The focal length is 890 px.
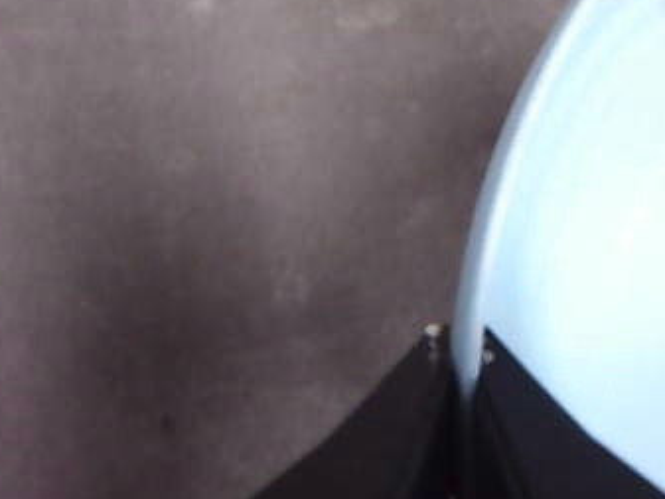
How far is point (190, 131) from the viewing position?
399mm

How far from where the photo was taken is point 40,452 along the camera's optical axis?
33.3 centimetres

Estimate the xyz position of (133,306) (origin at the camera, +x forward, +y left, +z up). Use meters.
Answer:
(0.360, 0.075, -0.021)

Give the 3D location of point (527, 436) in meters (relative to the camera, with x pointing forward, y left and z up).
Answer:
(0.095, -0.021, -0.020)

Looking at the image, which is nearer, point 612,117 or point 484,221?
point 484,221

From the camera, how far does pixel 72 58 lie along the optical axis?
0.409 metres

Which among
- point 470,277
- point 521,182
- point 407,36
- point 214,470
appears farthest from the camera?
point 407,36

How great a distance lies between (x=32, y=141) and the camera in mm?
388

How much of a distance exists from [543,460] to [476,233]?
0.137ft

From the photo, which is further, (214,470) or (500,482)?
(214,470)

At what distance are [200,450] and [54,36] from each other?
0.650 ft

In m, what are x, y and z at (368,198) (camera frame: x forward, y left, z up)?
(0.392, -0.015, 0.022)

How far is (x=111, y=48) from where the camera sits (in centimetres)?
41.5

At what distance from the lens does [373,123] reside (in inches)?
16.18

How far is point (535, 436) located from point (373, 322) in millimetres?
271

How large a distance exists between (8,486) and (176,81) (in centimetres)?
17.8

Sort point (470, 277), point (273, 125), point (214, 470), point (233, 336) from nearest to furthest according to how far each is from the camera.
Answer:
point (470, 277) < point (214, 470) < point (233, 336) < point (273, 125)

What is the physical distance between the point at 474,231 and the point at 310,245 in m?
0.256

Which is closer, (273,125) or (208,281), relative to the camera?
(208,281)

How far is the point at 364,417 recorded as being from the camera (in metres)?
0.103

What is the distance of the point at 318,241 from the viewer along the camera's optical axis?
38.1 cm

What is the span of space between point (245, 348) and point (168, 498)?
0.194ft

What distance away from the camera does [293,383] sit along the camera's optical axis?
0.352 meters
